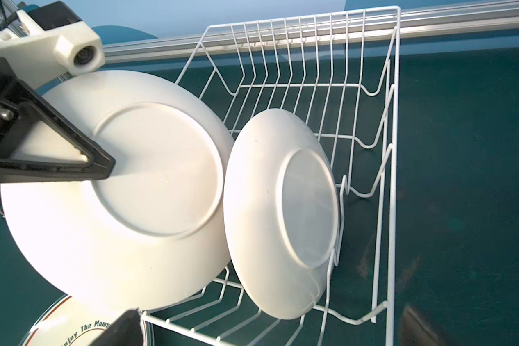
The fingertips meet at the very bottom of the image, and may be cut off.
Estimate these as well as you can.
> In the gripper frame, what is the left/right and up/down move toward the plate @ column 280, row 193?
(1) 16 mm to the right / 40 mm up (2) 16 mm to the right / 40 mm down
(2) 16 mm to the right / 40 mm down
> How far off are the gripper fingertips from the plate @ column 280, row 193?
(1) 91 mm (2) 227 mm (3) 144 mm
(3) 144 mm
